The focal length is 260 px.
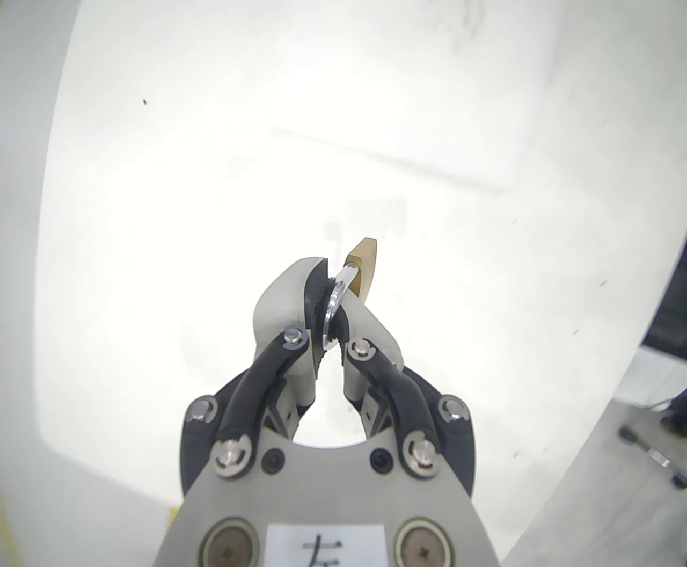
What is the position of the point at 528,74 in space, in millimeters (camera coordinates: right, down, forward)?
(151, -162, 183)

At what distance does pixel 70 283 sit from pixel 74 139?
13.6cm

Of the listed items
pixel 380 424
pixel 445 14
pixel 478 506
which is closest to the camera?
pixel 380 424

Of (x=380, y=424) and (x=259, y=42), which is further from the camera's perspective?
(x=259, y=42)

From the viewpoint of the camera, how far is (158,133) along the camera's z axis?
0.21 metres

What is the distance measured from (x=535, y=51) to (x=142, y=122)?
0.32 m

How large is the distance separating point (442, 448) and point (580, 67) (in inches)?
11.77

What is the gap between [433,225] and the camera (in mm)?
211

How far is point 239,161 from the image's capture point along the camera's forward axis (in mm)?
209

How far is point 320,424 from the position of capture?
0.25 m

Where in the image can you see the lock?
[367, 264]

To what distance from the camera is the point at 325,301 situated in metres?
0.11

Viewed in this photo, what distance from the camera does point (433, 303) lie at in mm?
224

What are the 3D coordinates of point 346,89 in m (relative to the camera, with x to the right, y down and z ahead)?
(0.010, -0.149, 0.193)

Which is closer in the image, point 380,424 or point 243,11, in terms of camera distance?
point 380,424

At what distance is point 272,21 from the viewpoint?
18.6 cm

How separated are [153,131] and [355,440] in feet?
1.11

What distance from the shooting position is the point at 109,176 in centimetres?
21.8
